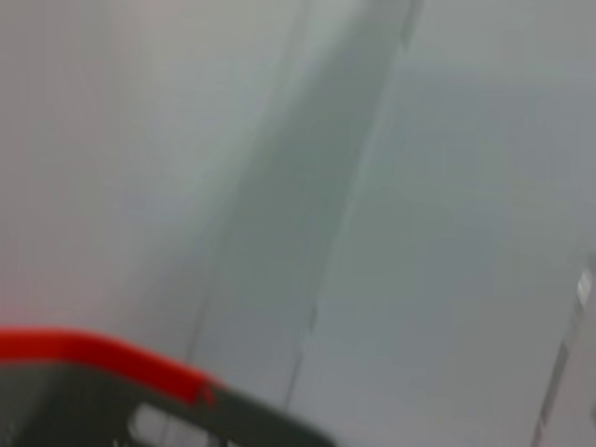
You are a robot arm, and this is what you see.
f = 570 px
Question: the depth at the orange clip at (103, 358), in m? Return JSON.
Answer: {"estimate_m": 0.447}

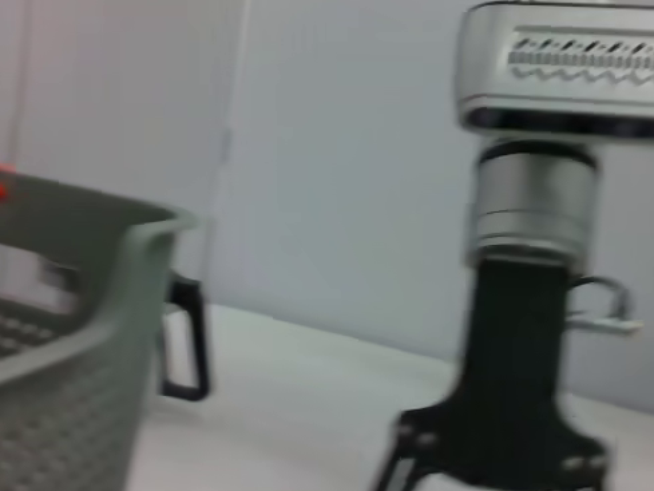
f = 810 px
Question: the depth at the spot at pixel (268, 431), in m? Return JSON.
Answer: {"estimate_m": 0.633}

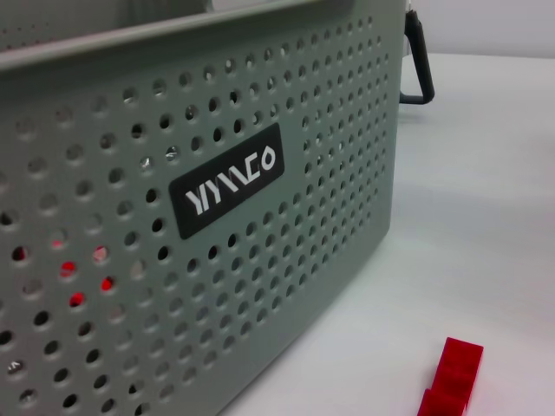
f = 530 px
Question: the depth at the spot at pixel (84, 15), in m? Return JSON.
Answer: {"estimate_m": 0.389}

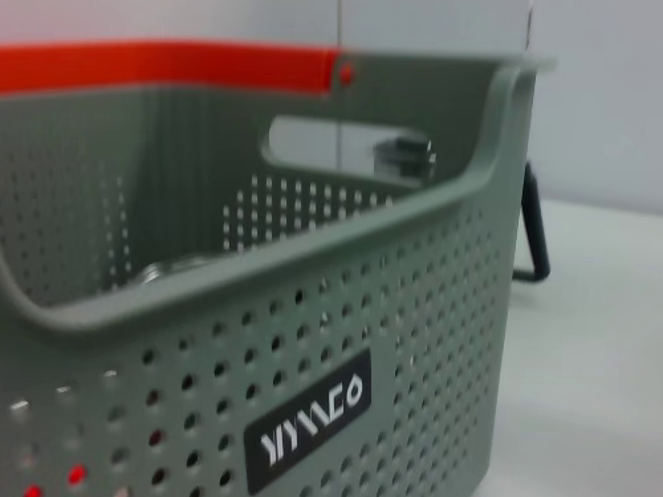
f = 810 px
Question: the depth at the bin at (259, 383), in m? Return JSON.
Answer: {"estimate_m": 0.209}

